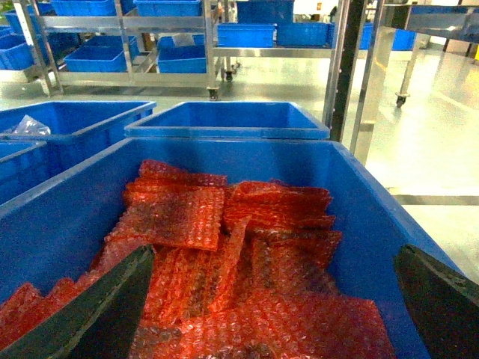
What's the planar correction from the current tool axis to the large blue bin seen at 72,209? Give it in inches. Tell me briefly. Shift 8.0 in left and 4.7 in down.
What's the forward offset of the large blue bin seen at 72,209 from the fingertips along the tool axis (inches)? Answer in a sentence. The along-axis distance from the fingertips to the large blue bin seen at 72,209 works out to 7.7 in.
